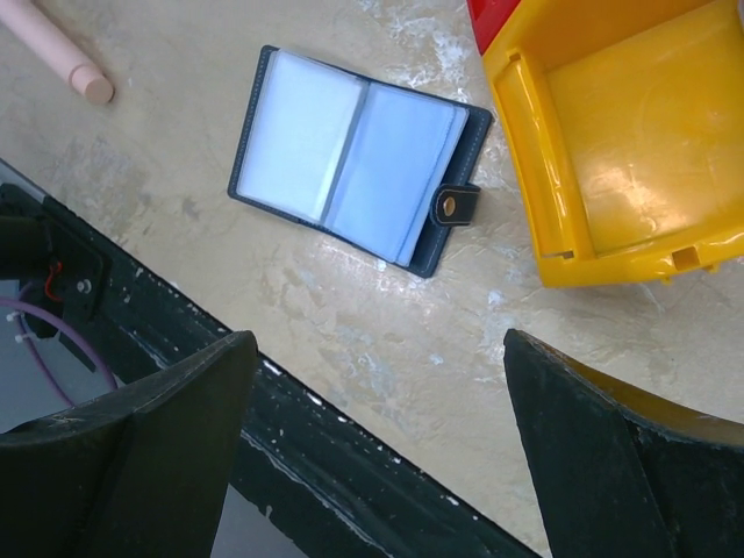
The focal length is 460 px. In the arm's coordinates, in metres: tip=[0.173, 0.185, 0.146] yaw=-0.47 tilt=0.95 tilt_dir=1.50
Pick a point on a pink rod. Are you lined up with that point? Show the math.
Pink rod: pixel (76, 74)
Where the gripper would land if lowered straight down: (488, 312)
Gap right in the picture ≈ -0.351 m
Gap up in the picture ≈ 0.194 m
Picture right, in the arm's axes = (cos(yaw), sin(yaw)) = (cos(-0.47), sin(-0.47)) = (0.892, -0.453)
Picture up, in the arm's axes = (-sin(yaw), cos(yaw)) = (0.453, 0.892)
Move = gap right * picture right + gap up * picture up = -0.351 * (0.892, -0.453) + 0.194 * (0.453, 0.892) = (-0.225, 0.332) m
New position = tip + move = (0.173, 0.185) + (-0.225, 0.332) = (-0.052, 0.517) m
Distance to move = sqrt((-0.225)^2 + 0.332^2) = 0.401 m
Lined up (within 0.02 m)? 0.401 >= 0.02, so no
